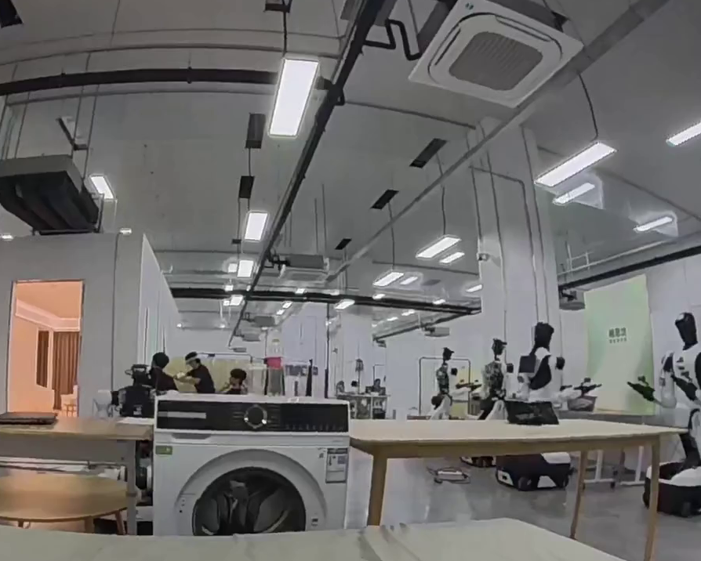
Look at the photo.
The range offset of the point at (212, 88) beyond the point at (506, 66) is 10 feet.
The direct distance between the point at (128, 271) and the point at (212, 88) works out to 10 feet.
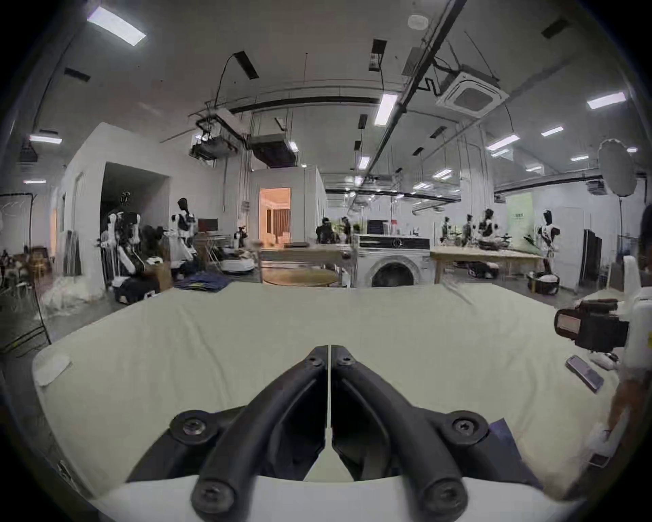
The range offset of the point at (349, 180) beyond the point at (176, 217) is 18 feet.
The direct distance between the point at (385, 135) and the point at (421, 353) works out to 19 feet.
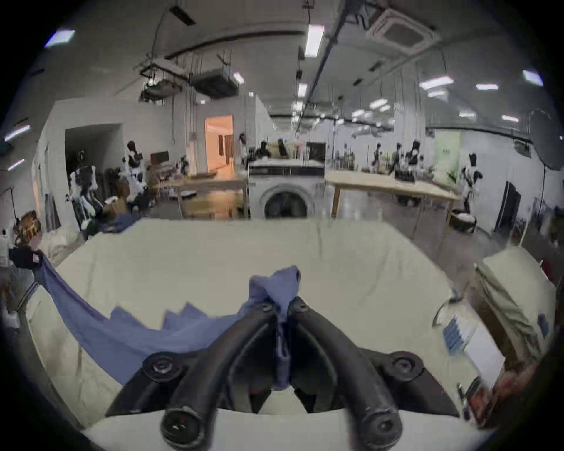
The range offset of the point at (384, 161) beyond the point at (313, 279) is 16 feet.
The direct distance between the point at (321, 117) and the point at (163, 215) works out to 23 feet.
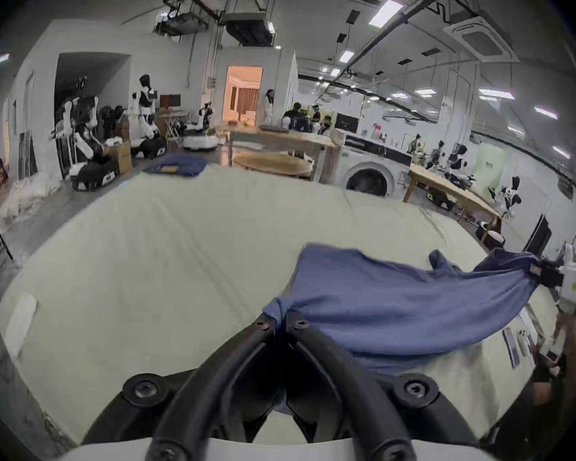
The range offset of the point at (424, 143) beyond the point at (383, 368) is 16 feet.
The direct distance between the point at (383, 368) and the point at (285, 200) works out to 2 feet.
